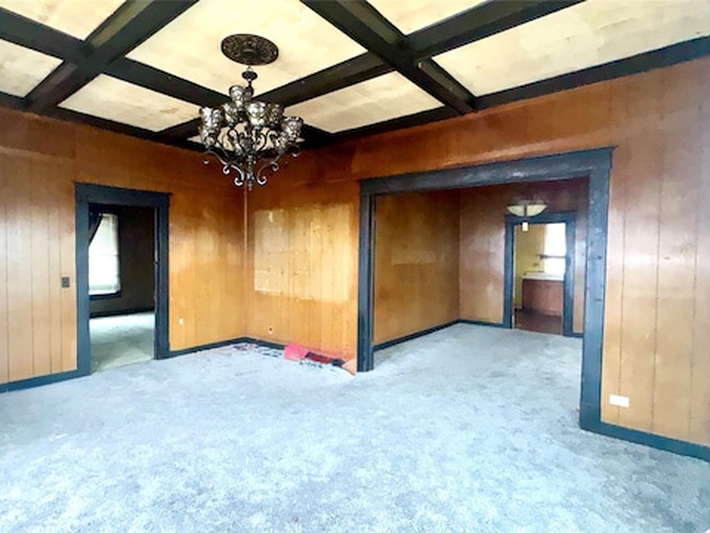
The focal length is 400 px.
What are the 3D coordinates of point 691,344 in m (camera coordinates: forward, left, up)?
(3.04, -2.35, -0.55)

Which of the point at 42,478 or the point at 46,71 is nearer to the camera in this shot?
the point at 42,478

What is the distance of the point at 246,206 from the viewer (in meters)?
6.02

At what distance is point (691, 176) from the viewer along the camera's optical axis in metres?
3.02

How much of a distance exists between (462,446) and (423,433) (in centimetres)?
31

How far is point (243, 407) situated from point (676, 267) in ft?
11.6

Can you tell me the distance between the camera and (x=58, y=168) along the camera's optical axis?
4009 millimetres

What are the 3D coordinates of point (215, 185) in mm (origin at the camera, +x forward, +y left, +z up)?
(5617, 2011, 1153)

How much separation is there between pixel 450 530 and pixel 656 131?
3.09 m

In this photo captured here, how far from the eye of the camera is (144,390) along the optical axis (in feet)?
12.7

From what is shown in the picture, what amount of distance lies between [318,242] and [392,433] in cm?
278

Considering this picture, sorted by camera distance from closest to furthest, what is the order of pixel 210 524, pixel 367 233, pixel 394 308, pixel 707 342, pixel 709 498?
pixel 210 524 → pixel 709 498 → pixel 707 342 → pixel 367 233 → pixel 394 308

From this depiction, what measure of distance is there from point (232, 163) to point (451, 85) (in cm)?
186

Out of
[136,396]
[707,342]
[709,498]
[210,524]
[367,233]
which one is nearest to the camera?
[210,524]

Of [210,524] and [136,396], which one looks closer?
[210,524]

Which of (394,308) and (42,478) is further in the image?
(394,308)

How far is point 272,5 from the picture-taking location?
221cm

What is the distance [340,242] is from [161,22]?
3160mm

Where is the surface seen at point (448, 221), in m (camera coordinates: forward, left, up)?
(7.72, -1.73, 0.84)

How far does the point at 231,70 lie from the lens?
2990 millimetres

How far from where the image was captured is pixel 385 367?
4977 mm

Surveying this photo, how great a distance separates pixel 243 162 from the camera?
3.26m

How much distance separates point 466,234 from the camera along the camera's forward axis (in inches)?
320
